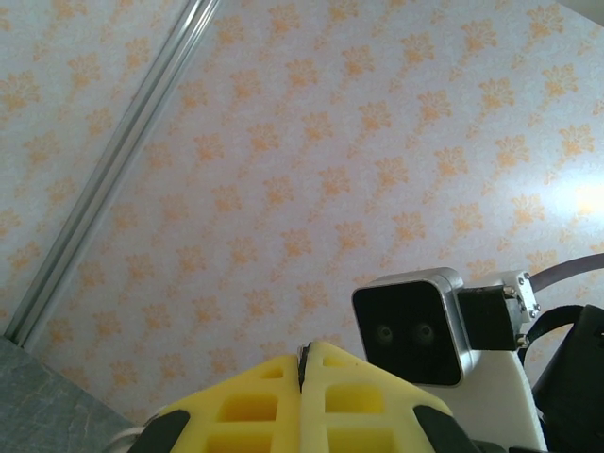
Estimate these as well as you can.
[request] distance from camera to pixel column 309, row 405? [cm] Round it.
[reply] 6 centimeters
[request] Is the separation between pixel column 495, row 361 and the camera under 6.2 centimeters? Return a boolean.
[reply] false
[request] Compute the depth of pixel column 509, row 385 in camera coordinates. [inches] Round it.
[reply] 5 inches
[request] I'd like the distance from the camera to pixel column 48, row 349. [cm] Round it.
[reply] 68 centimeters
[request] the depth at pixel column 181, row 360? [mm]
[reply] 659 millimeters
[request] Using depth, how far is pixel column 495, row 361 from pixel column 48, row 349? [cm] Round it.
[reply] 78 centimeters
